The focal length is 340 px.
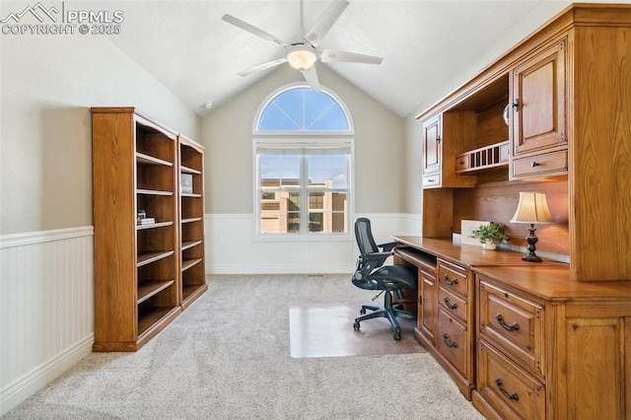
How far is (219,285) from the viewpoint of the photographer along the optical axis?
4.92 meters

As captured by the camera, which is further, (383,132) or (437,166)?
(383,132)

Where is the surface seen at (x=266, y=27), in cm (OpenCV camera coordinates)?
(-60, -225, 415)

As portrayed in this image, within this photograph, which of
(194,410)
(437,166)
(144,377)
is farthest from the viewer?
(437,166)

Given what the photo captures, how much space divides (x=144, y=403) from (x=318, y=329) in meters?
1.57

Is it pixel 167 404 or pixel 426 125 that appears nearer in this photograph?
pixel 167 404

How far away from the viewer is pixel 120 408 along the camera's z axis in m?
1.96

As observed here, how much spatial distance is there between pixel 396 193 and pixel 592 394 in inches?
174

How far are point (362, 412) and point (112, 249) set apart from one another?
225 centimetres

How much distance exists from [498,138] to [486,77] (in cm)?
65

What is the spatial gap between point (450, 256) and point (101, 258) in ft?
8.89

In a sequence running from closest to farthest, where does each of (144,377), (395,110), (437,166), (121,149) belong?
(144,377), (121,149), (437,166), (395,110)

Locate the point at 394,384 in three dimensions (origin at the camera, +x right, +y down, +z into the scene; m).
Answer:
(0.53, 1.15, 2.23)

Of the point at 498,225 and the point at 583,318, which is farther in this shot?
the point at 498,225

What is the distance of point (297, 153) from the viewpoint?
5.74 m

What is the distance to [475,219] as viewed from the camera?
3.25 m

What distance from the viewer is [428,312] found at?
8.98 ft

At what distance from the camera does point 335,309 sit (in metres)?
3.80

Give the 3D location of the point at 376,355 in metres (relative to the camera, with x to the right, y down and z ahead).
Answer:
(0.48, 1.14, 2.64)

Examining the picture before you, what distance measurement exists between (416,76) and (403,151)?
1.60 metres

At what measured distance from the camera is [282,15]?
404 cm

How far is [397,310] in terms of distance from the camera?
11.1 ft

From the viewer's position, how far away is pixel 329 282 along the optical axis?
5023mm
